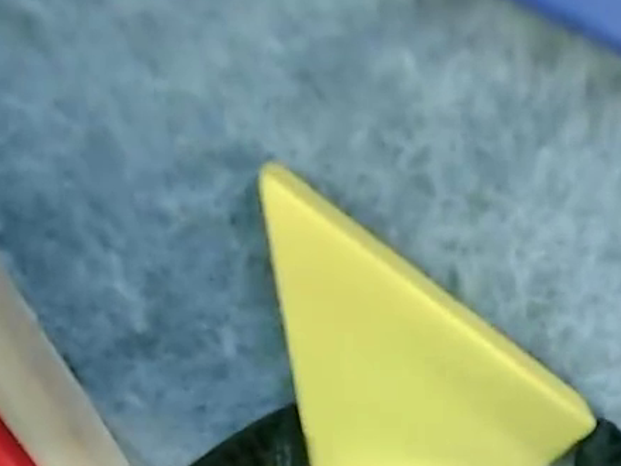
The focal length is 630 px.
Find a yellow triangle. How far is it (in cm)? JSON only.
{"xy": [433, 420], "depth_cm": 10.8}
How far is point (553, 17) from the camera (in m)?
0.08
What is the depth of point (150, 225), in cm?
10.0
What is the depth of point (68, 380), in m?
0.11
